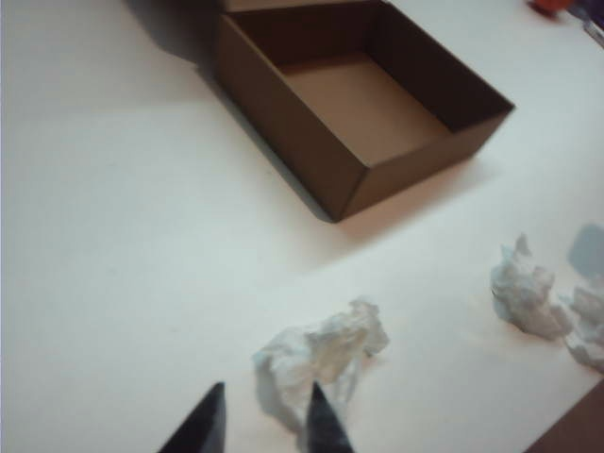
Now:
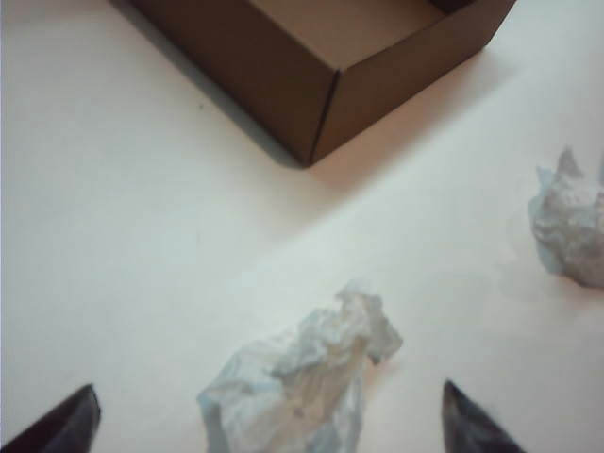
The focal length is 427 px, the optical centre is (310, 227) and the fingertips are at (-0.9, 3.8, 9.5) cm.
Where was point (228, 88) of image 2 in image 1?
[288, 163]
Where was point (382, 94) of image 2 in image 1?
[394, 181]
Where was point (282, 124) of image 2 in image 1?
[323, 192]
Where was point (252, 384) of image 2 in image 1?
[291, 348]
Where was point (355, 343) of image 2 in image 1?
[359, 331]
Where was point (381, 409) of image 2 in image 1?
[368, 385]
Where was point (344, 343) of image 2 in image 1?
[353, 329]
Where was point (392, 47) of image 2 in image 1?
[405, 156]
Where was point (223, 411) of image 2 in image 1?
[273, 361]
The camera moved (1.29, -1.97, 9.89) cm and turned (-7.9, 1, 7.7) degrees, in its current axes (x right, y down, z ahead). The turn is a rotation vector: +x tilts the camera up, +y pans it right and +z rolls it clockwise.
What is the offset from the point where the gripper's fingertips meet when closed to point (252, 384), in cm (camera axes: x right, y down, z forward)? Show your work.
Same point in image 1: (291, 348)
Lens distortion: small
Without the rotation = (291, 348) rotated by (7.9, -1, -7.7) degrees = (296, 289)
Disparity in y = 289 - 384 = -95 px
Pixels from centre = 289 - 227 = 62 px
Depth = (focal length × move down - pixels from centre × move ahead) / disparity = (427 × (-1.97) - 62 × 9.89) / (-95) = (-841.19 - 613.18) / (-95) = -1454.37 / (-95) = 15.3 cm
Right of the camera = (x - centre x) × depth / focal length = (252 - 310) × 15.3 / 427 = -2.1 cm
Down from the camera = (y - centre y) × depth / focal length = (384 - 227) × 15.3 / 427 = 5.6 cm
Offset = (right, down, depth) - fingertips = (-2.1, 5.6, 15.3) - (-0.9, 3.8, 9.5) = (-1.2, 1.8, 5.8) cm
If I closed now, would that point be between the fingertips? no
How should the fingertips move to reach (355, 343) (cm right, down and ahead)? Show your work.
Same point in image 1: (359, 331)
Lens distortion: small
Without the rotation = (359, 331) rotated by (7.9, -1, -7.7) degrees = (360, 264)
Disparity in y = 264 - 343 = -79 px
Pixels from centre = 264 - 227 = 37 px
Depth = (focal length × move down - pixels from centre × move ahead) / disparity = (427 × (-1.97) - 37 × 9.89) / (-79) = (-841.19 - 365.93) / (-79) = -1207.12 / (-79) = 15.3 cm
Right of the camera = (x - centre x) × depth / focal length = (355 - 310) × 15.3 / 427 = 1.6 cm
Down from the camera = (y - centre y) × depth / focal length = (343 - 227) × 15.3 / 427 = 4.2 cm
Offset = (right, down, depth) - fingertips = (1.6, 4.2, 15.3) - (-0.9, 3.8, 9.5) = (2.5, 0.4, 5.8) cm
If I closed now, would that point be between the fingertips? no
